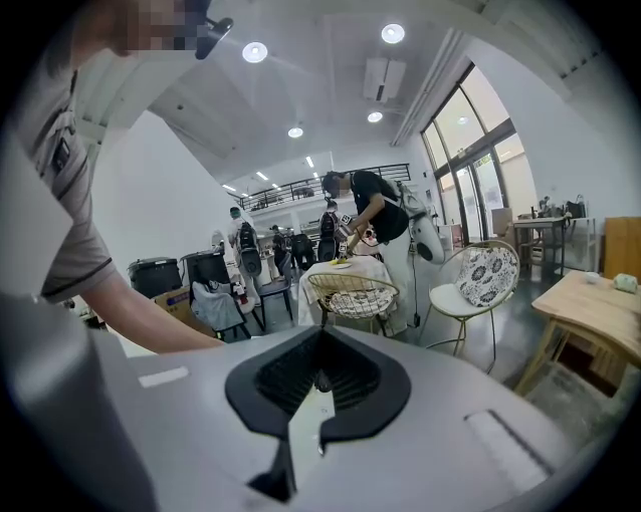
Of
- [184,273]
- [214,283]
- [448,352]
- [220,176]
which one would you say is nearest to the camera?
[448,352]

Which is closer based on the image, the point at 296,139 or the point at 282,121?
the point at 282,121

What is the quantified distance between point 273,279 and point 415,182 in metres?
6.55

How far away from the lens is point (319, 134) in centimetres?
513.7

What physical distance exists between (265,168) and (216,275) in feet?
21.46

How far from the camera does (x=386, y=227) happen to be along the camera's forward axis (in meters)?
1.05

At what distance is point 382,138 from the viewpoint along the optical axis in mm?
5257

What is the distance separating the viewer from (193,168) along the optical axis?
231.3cm

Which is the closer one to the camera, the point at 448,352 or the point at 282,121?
the point at 448,352

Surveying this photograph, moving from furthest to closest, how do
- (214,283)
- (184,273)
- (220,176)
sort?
1. (220,176)
2. (184,273)
3. (214,283)

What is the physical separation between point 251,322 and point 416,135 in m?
7.44

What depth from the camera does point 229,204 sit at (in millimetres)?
3608

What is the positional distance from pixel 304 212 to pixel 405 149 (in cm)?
523.6

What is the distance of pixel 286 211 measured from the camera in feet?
20.40

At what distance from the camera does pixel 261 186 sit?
22.941ft

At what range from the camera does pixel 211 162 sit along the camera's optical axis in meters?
5.53

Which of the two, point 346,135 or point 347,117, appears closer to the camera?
point 347,117

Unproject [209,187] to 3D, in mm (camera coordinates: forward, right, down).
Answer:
(2833, -2551, -1556)

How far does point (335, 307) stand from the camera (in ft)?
2.96

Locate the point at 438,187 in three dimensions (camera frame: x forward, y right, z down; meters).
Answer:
(4.277, 4.236, -2.459)

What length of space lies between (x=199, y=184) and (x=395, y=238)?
3.70 metres

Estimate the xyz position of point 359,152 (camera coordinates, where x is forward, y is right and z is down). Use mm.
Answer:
(5709, 1684, -4569)

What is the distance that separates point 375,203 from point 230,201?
4101 mm
